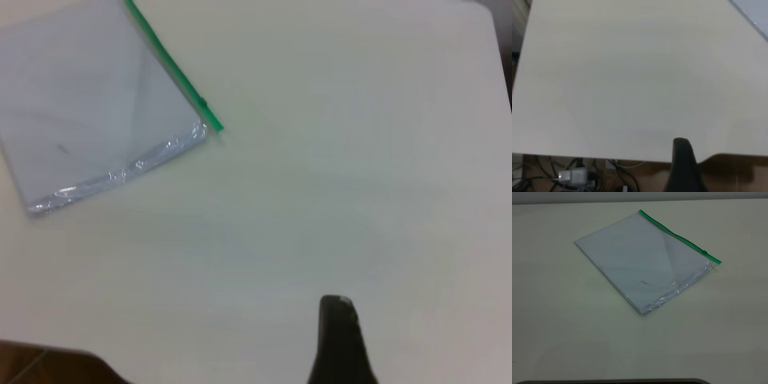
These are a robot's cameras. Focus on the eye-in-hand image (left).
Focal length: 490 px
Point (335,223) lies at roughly 52.1 centimetres from the camera.
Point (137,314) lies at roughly 47.3 centimetres from the camera.
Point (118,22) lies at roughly 65.6 centimetres from the camera.
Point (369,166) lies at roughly 55.5 centimetres from the camera.
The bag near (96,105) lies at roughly 59.2 centimetres from the camera.
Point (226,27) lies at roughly 65.5 centimetres from the camera.
